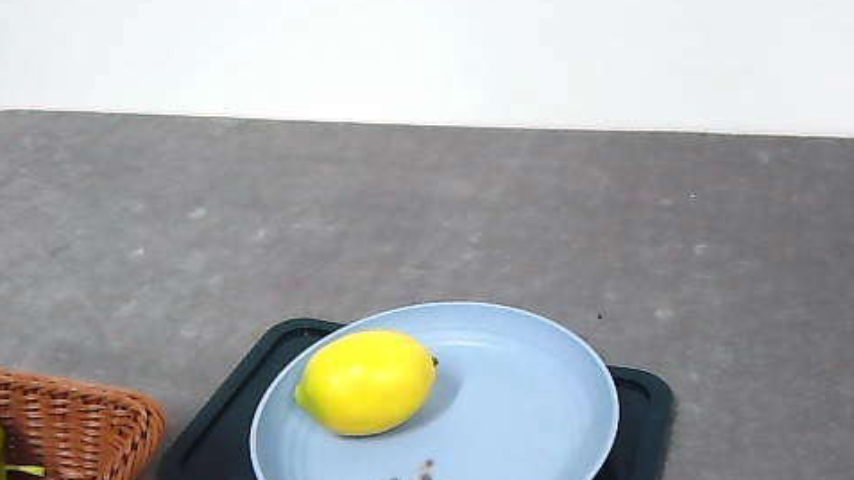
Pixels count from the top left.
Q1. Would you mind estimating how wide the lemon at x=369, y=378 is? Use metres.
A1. 0.073

